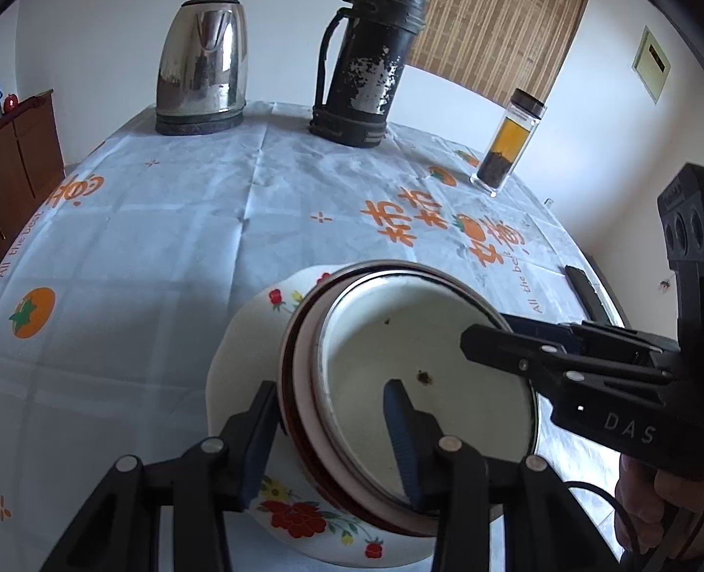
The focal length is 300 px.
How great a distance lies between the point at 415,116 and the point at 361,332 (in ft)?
6.239

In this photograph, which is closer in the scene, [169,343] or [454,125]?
[169,343]

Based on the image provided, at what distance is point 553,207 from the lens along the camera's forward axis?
7.139 feet

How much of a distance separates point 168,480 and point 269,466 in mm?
68

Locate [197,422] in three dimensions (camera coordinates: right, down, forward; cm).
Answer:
(-9.0, 7.9, 14.4)

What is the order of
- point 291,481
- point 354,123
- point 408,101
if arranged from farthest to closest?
point 408,101, point 354,123, point 291,481

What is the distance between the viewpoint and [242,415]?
0.276ft

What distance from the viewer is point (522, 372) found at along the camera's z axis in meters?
0.114

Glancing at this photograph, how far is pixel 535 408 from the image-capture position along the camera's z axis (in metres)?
0.114

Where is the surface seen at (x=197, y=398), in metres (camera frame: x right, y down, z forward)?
(-0.094, 0.067, 0.154)

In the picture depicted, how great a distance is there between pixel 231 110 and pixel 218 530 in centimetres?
52.7

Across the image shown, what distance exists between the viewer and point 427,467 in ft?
0.221

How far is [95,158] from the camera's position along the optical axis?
292 millimetres

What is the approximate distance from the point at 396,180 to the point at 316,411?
38.8cm

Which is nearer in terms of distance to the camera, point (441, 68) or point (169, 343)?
point (169, 343)

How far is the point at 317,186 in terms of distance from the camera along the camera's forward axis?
0.344m

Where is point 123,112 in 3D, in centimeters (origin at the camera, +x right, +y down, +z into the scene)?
(-141.1, -116.9, 123.2)

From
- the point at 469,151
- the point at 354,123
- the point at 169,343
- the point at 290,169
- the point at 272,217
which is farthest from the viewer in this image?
the point at 469,151

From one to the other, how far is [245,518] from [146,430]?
0.257 feet

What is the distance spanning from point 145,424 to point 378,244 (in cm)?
25.4

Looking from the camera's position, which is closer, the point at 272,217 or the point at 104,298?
the point at 104,298

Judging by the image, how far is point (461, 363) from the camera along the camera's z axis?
14.6 cm

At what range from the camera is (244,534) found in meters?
0.110
